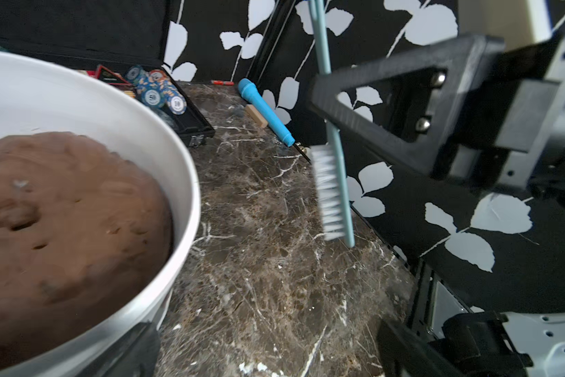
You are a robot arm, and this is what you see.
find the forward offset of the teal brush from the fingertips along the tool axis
About 3.3 inches

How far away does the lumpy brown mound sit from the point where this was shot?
About 6.4 inches

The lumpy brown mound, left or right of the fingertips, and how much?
Left by 5.7 inches

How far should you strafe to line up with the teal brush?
Right by 1.6 inches

